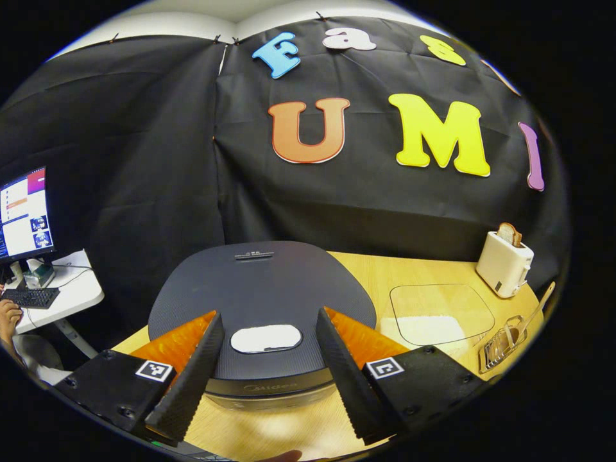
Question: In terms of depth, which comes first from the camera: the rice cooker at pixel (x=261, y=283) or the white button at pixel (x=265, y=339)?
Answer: The white button

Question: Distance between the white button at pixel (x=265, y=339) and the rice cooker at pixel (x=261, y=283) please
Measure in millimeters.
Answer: ~71 mm

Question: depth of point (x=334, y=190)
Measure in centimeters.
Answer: ~65.7 cm

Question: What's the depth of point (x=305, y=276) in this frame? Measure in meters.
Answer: ~0.193 m

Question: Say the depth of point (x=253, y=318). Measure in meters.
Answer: ~0.133 m

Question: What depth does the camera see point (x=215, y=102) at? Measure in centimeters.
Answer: ~68.5 cm

